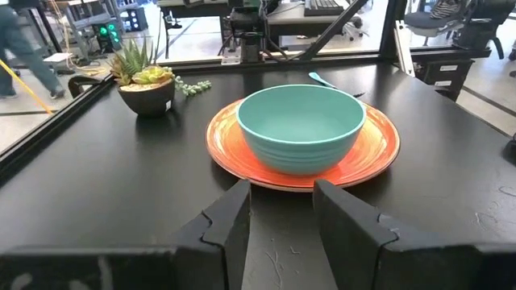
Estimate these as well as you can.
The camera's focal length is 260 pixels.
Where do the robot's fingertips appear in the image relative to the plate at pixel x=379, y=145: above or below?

below

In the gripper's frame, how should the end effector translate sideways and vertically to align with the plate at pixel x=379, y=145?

14.4 cm to the right, then 5.7 cm down

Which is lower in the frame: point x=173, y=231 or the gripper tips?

point x=173, y=231

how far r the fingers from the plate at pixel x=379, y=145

27.1 cm

